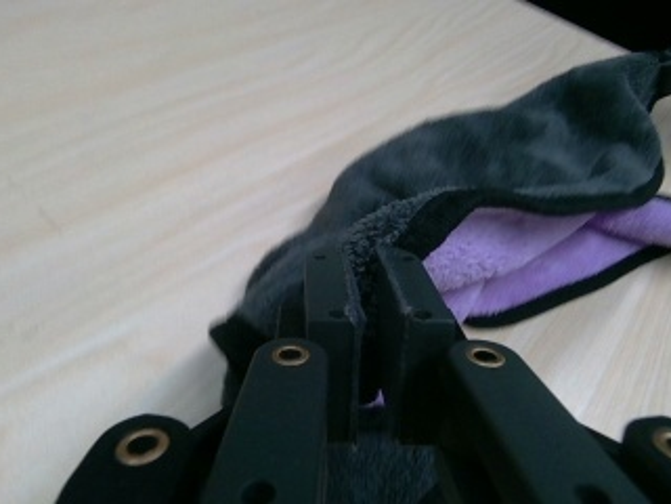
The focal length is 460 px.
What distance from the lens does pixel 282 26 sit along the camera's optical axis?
36.5cm

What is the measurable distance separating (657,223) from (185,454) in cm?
27.3

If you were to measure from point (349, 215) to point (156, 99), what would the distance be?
0.538 feet

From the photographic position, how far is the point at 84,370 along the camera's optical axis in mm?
162

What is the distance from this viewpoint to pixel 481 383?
65mm

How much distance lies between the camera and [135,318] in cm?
17.9

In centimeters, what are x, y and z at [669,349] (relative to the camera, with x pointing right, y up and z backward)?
(16.3, -4.8, -22.7)

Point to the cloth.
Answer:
(527, 148)

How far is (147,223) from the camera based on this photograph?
8.30 inches

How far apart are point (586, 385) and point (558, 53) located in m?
0.357

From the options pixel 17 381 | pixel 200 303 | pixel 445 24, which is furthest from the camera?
pixel 445 24

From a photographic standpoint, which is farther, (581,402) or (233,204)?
(233,204)

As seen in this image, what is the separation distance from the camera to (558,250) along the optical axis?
0.794 ft

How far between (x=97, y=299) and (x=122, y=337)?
2.1cm

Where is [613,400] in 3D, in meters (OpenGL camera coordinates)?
(0.121, -0.064, -0.201)

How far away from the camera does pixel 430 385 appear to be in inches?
3.07

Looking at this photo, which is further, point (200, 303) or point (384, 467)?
point (200, 303)

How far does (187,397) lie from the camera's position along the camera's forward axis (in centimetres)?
16.4
